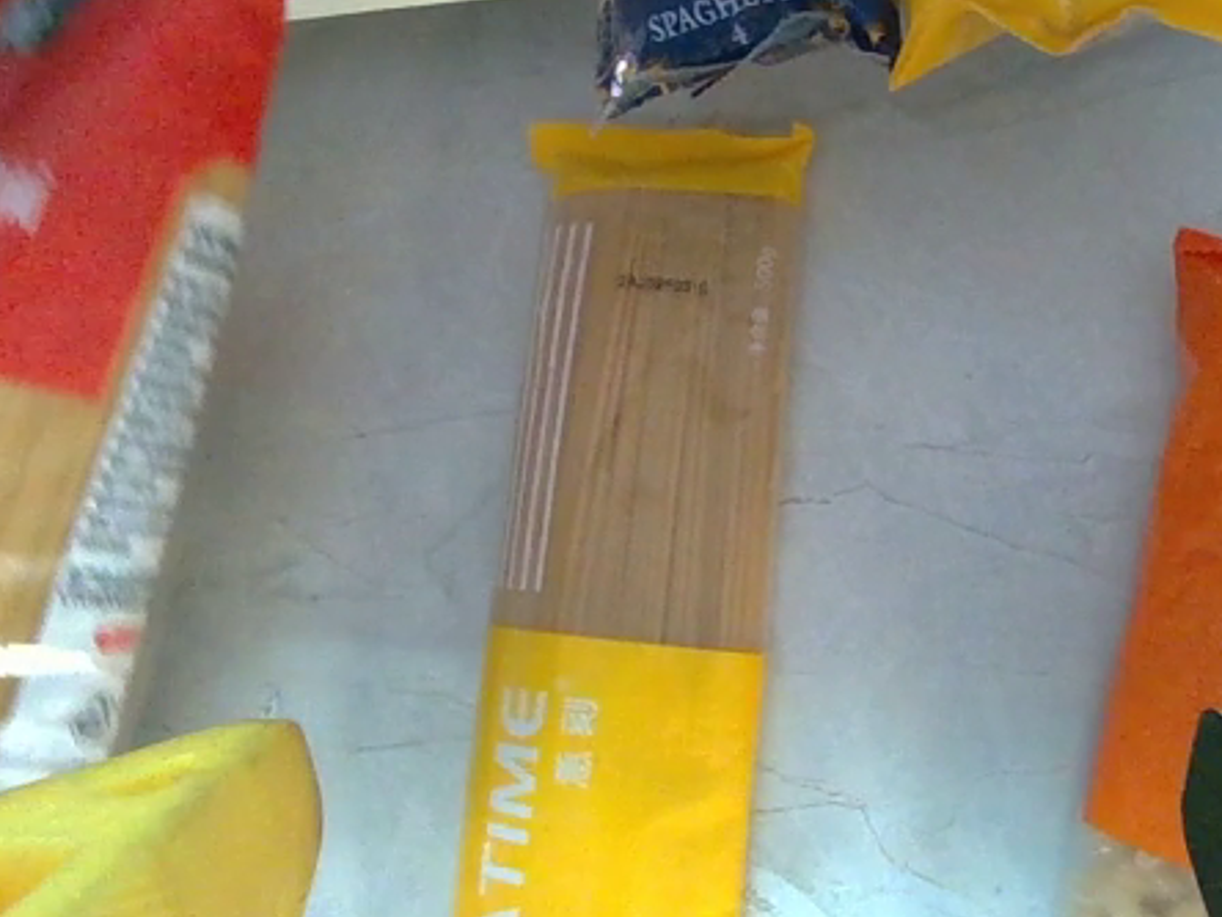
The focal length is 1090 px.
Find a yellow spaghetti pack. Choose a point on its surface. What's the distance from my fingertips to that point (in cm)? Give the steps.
Where the fingertips would meet: at (750, 772), depth ≈ 9.3 cm
Yellow spaghetti pack: at (609, 816), depth ≈ 28.0 cm
Forward = object depth − fingertip depth = 28.0 − 9.3 = 18.7 cm
Right of the fingertips ≈ -3.3 cm
Down from the fingertips ≈ 8.2 cm
Total distance = √(forward² + right² + down²) = √(18.7² + (-3.3)² + 8.2²) = 20.7 cm
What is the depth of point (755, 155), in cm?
32.7
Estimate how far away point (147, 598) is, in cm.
23.4
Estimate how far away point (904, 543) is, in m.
0.303
